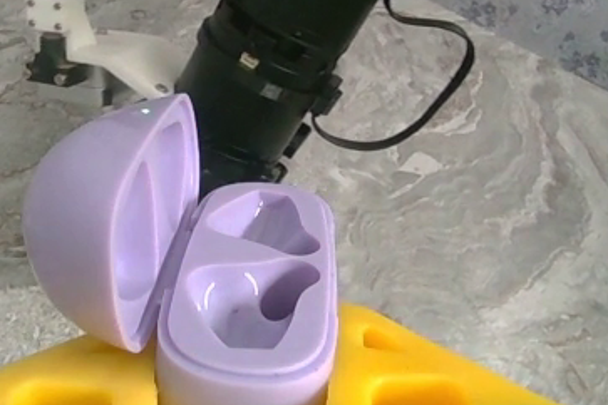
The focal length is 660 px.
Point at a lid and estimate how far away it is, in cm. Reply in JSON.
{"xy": [114, 189], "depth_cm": 7.0}
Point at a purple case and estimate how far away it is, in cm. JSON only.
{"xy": [226, 273], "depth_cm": 7.9}
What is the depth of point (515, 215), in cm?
45.4
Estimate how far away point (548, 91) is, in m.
0.579
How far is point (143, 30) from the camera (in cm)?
48.8
